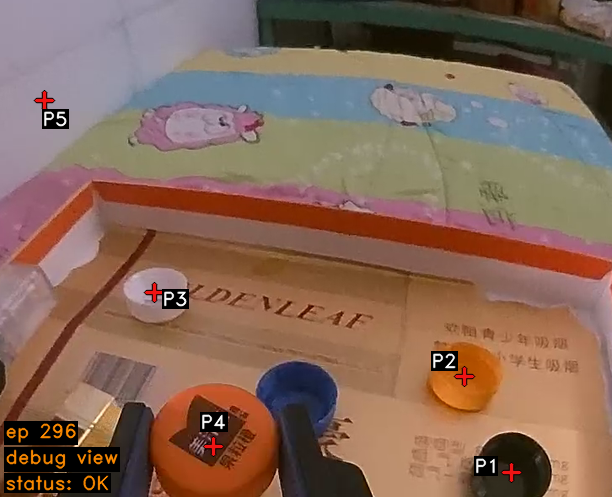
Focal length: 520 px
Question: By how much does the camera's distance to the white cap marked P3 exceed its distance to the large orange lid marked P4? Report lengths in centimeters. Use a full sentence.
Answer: The range offset of the white cap marked P3 beyond the large orange lid marked P4 is 13.6cm.

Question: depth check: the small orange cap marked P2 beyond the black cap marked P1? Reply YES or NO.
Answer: YES

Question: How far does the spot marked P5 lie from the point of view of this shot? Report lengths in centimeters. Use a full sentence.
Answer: The spot marked P5 sits 38.7cm from the camera.

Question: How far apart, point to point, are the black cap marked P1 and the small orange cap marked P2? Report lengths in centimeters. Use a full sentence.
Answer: The distance separating the black cap marked P1 and the small orange cap marked P2 is roughly 4.8cm.

